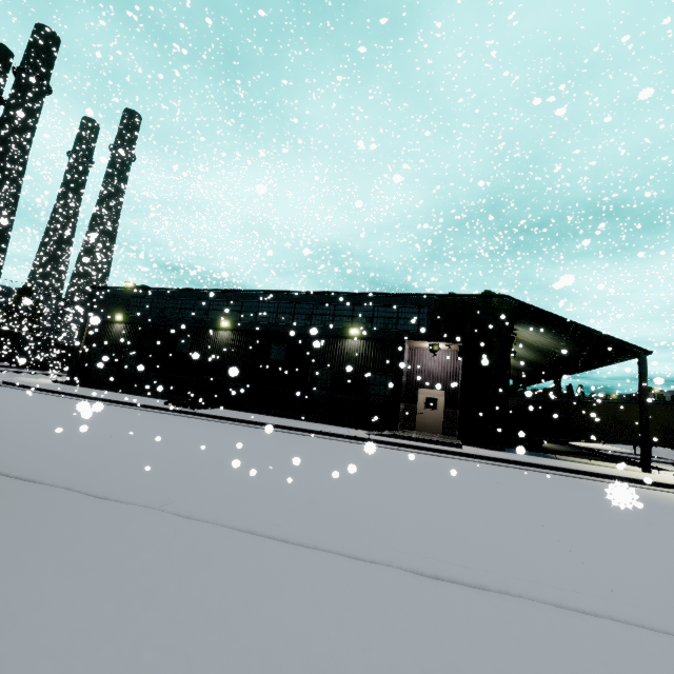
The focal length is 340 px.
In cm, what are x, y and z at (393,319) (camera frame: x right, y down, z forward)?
(327, -101, 1953)

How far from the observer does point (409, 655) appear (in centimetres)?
226

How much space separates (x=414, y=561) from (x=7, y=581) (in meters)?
3.46

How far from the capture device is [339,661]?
7.02 ft

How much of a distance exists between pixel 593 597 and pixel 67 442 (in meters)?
10.5

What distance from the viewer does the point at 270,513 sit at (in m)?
5.26

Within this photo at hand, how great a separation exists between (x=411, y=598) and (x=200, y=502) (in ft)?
12.3

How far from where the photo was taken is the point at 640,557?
534 centimetres

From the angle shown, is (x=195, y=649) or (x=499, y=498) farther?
(x=499, y=498)

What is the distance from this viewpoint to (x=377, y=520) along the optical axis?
550 cm

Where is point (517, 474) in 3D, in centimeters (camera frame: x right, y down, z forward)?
(635, 483, 1184)

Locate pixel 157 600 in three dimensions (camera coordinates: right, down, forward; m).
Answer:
(-1.33, 1.95, 2.49)

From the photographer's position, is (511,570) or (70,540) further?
(511,570)

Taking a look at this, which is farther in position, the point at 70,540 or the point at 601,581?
the point at 601,581

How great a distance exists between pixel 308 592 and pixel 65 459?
21.7ft

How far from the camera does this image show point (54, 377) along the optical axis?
122 feet

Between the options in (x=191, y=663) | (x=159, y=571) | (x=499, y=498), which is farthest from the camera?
(x=499, y=498)

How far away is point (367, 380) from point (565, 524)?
12940mm

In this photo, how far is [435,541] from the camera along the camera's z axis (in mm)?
4941

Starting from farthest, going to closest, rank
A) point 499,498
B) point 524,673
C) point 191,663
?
point 499,498 → point 524,673 → point 191,663

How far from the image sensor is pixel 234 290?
22875mm

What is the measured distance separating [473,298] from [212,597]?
18.3 meters

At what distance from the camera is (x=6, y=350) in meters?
45.9
